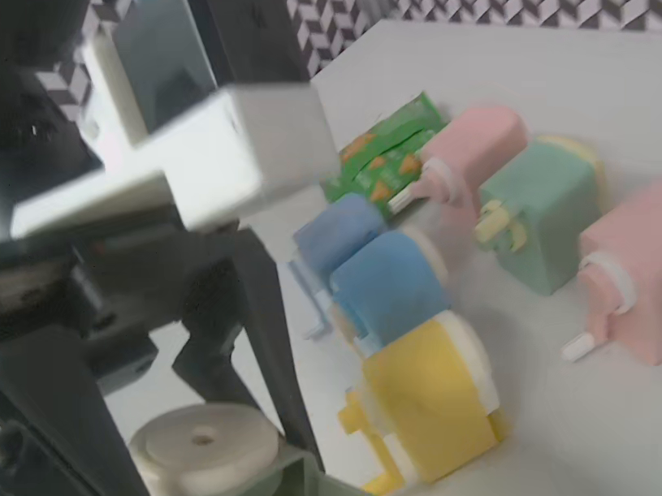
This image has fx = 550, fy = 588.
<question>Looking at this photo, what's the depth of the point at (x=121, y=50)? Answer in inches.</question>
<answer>4.6 inches</answer>
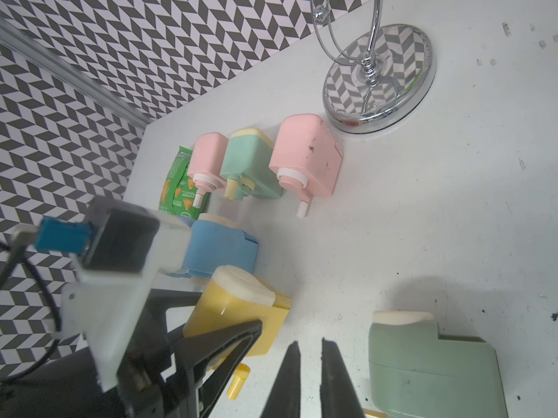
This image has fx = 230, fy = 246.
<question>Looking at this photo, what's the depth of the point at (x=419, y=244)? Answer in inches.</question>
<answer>8.7 inches</answer>
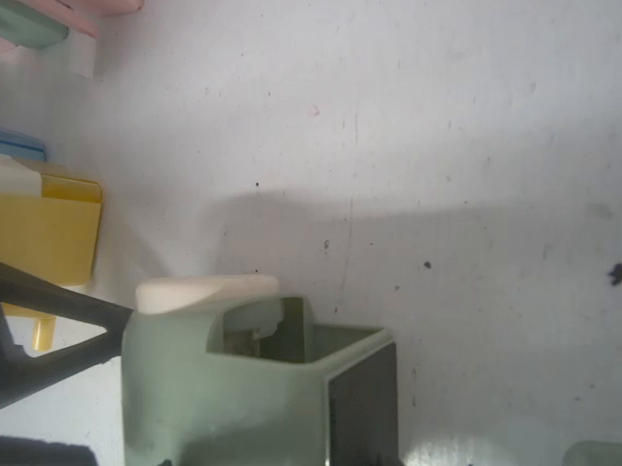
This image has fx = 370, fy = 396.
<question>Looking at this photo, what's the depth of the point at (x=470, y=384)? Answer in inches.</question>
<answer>4.4 inches</answer>
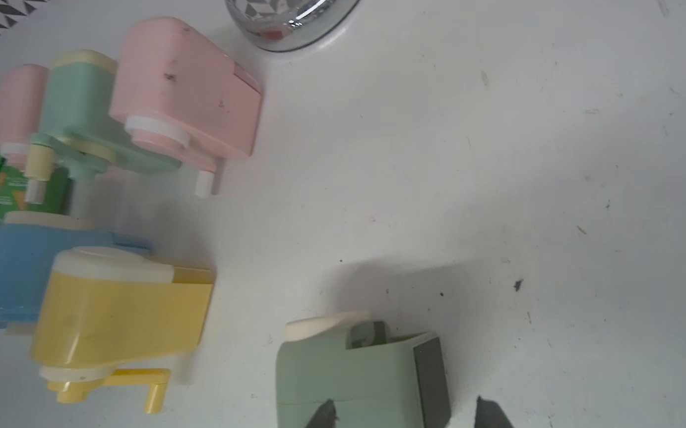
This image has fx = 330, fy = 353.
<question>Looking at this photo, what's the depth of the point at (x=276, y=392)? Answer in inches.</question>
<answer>6.5 inches</answer>
